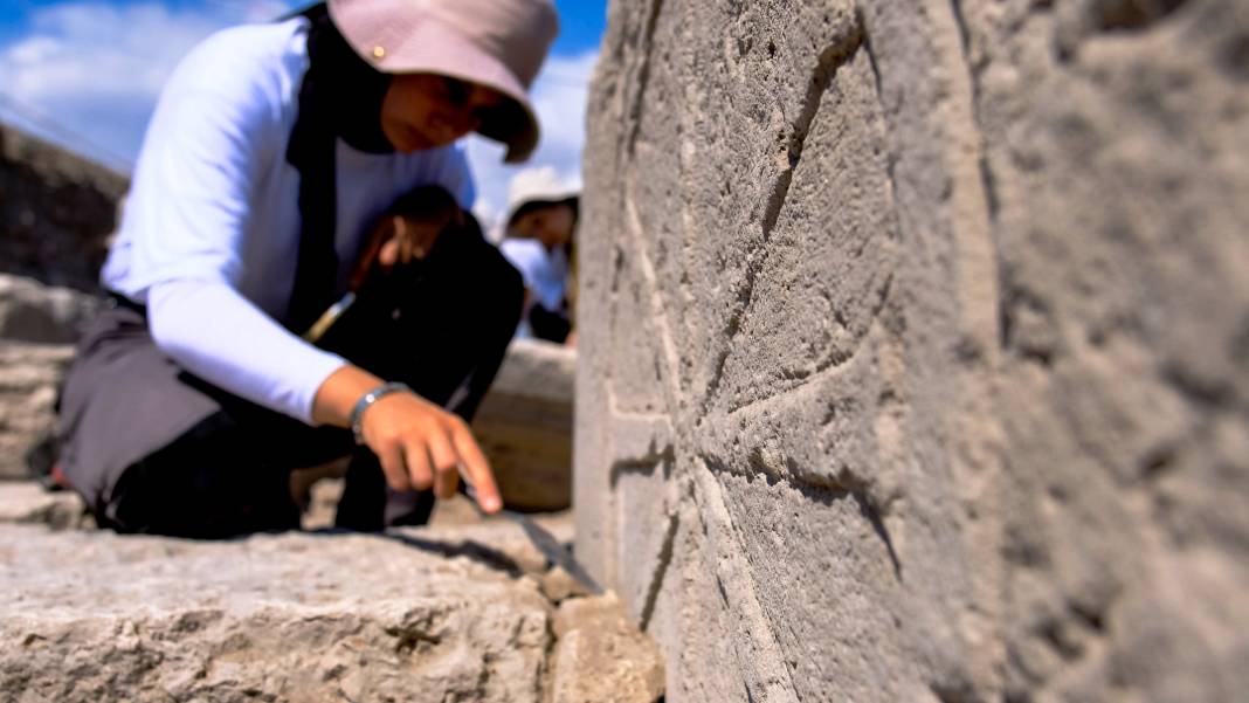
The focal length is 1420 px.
the white long-sleeve shirt at pixel column 243, row 216 measured width ... 0.48 m
the gray pant z-depth ... 1.96 m
width (the gray pant) ... 0.43 m
